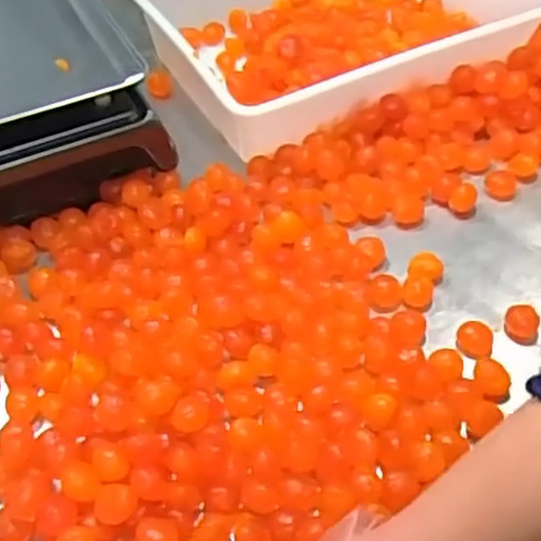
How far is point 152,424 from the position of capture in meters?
0.56

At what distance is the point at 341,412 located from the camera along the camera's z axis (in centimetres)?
59.3

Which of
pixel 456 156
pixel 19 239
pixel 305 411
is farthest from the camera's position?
pixel 456 156

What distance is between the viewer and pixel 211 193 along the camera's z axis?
2.447 ft

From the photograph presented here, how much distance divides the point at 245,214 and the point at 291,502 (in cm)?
29.8

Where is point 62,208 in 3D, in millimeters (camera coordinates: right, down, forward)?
(-210, -63, 729)

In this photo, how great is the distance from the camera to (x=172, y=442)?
55.6cm

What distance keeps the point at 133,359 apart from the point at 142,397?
0.03 meters

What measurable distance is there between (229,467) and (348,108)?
16.57 inches

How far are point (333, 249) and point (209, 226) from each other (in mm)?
122

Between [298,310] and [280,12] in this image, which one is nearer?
[298,310]

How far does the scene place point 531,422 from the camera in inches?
15.61

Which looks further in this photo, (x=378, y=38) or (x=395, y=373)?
(x=378, y=38)

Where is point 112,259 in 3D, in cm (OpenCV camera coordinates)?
(-15.1, -1.1, 69.0)

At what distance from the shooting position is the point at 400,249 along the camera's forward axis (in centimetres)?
74.3

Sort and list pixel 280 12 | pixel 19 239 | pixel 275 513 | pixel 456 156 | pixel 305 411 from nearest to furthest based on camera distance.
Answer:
1. pixel 275 513
2. pixel 305 411
3. pixel 19 239
4. pixel 456 156
5. pixel 280 12

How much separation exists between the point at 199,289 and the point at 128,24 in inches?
17.74

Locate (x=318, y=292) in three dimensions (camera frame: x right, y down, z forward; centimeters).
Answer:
(4.3, 2.1, 67.0)

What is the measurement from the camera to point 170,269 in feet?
2.24

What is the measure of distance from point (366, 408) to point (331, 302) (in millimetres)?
112

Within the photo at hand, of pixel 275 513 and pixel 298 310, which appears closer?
pixel 275 513

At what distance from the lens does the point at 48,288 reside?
66.1cm

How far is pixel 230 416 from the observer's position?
1.952ft
